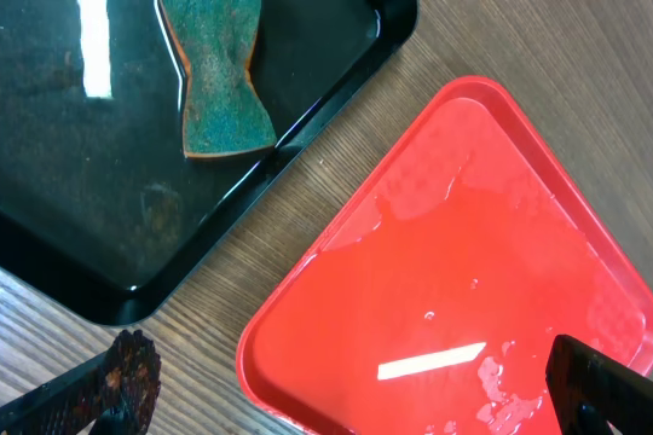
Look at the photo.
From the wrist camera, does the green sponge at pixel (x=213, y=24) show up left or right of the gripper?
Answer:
left
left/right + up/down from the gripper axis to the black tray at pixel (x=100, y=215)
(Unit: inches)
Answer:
left: 5.9 inches, then down: 1.1 inches
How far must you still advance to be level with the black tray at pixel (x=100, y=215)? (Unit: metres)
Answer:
0.138 metres
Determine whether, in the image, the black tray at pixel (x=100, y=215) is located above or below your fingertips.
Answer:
above
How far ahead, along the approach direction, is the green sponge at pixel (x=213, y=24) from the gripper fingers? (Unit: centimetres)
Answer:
16.4 centimetres
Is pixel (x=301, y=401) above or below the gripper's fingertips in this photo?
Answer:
below
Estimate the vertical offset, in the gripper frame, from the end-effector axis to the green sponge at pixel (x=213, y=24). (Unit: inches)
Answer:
up: 2.9 inches
